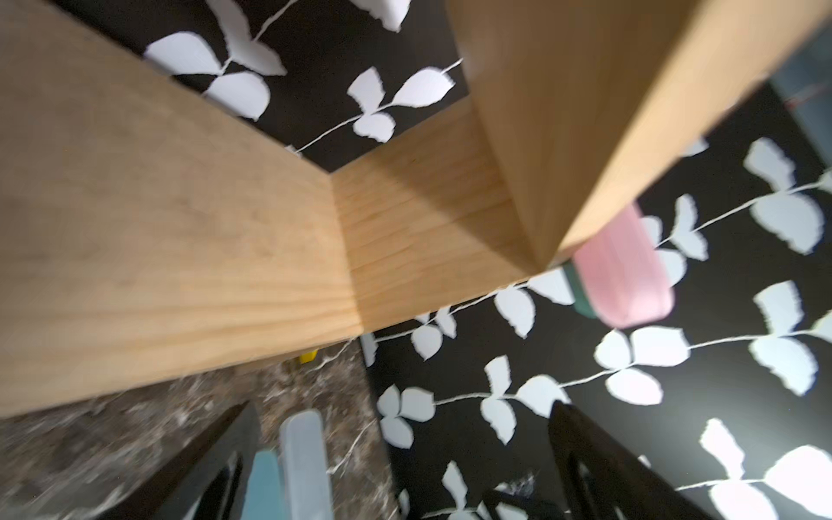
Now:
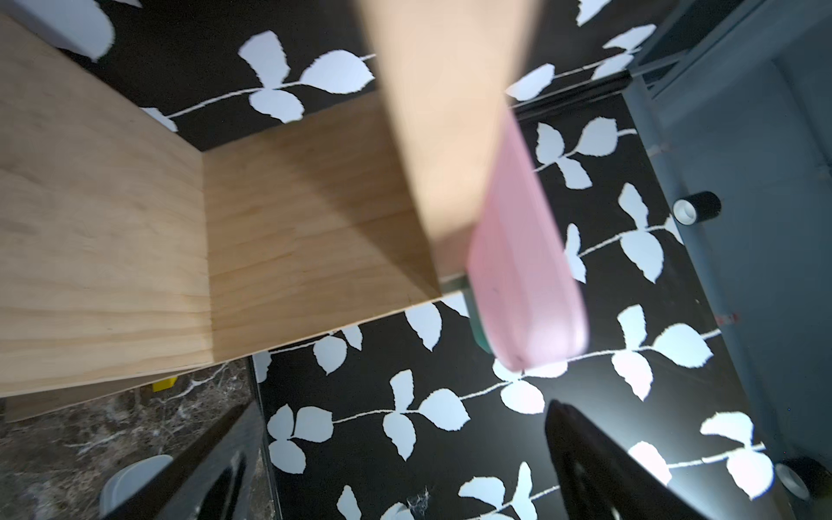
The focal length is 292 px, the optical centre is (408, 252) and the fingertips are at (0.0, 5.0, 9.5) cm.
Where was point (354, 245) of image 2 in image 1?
[458, 237]
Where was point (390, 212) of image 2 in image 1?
[486, 206]
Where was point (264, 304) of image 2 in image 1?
[392, 287]
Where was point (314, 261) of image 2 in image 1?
[427, 252]
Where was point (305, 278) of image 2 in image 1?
[423, 266]
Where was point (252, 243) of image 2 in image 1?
[377, 242]
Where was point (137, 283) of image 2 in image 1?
[315, 279]
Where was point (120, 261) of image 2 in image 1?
[303, 265]
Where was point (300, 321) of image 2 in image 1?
[424, 299]
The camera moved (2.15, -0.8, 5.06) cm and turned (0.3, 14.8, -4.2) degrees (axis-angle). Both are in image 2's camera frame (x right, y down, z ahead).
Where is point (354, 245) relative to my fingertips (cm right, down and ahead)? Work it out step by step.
Same point in image 1: (458, 237)
Lens distortion: small
With the camera's turn undone = (458, 237) rotated by (-0.3, -14.8, 4.2) degrees = (383, 240)
Parallax in x = 383 - 354 = 29 px
Pixels from centre = 383 - 408 = -25 px
Depth = (focal length * move right - pixels from centre * move ahead) / parallax = (292 * 2.15 - (-25) * 5.06) / 29 = (627.8 - (-126.5)) / 29 = 754.3 / 29 = 26.0 cm
Right of the camera = (x - centre x) * depth / focal length = (354 - 408) * 26.0 / 292 = -4.8 cm
Down from the camera = (y - centre y) * depth / focal length = (245 - 252) * 26.0 / 292 = -0.6 cm
From the fingertips = (right, down, depth) - fingertips = (-4.8, -0.6, 26.0) - (0.0, 5.0, 9.5) = (-4.8, -5.6, 16.5) cm
Between the fingers? no
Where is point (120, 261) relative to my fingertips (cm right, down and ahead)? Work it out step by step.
Same point in image 1: (303, 265)
Lens distortion: small
With the camera's turn undone = (303, 265) rotated by (-0.3, -14.8, 4.2) degrees = (206, 257)
Parallax in x = 206 - 120 = 86 px
Pixels from centre = 206 - 408 = -202 px
Depth = (focal length * move right - pixels from centre * move ahead) / parallax = (292 * 2.15 - (-202) * 5.06) / 86 = (627.8 - (-1022.12)) / 86 = 1649.92 / 86 = 19.2 cm
Right of the camera = (x - centre x) * depth / focal length = (120 - 408) * 19.2 / 292 = -18.9 cm
Down from the camera = (y - centre y) * depth / focal length = (261 - 252) * 19.2 / 292 = 0.6 cm
From the fingertips = (right, down, depth) - fingertips = (-18.9, 0.6, 19.2) - (0.0, 5.0, 9.5) = (-18.9, -4.4, 9.7) cm
Between the fingers? no
